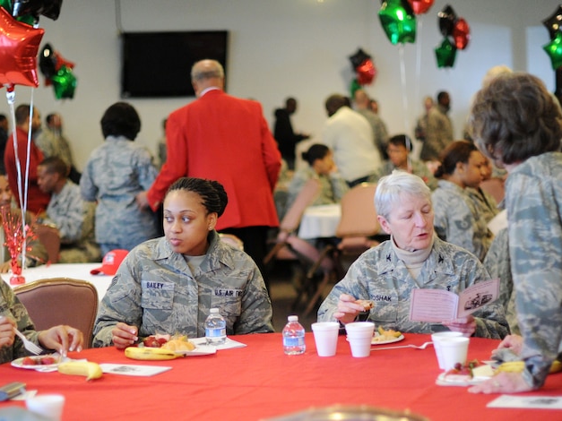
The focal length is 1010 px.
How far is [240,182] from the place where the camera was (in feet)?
19.5

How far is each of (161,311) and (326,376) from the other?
3.24 ft

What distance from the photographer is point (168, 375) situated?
2.59 m

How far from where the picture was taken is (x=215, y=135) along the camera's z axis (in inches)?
235

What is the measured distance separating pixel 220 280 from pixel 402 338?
0.73m

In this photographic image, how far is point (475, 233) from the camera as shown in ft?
18.0

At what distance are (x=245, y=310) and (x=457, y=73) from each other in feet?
36.6

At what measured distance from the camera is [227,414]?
2.17 meters

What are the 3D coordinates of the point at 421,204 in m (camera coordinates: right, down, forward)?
(0.47, -0.02, 3.38)

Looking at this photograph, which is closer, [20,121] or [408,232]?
[408,232]

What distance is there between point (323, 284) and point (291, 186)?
141 centimetres

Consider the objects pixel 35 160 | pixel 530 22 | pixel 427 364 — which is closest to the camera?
pixel 427 364

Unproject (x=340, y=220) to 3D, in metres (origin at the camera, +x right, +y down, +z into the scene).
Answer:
(0.46, 0.08, 7.83)

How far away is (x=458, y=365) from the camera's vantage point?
244 cm

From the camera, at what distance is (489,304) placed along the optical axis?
315 centimetres

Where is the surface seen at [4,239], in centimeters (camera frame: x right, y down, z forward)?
(-139, 15, 502)

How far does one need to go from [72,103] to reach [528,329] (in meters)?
12.2

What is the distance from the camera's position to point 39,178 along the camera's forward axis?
720 centimetres

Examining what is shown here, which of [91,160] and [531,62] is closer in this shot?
[91,160]

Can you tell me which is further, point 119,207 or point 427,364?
point 119,207

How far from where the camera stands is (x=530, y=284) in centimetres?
217

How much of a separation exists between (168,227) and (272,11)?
11287 millimetres

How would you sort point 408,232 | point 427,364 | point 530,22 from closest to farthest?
1. point 427,364
2. point 408,232
3. point 530,22
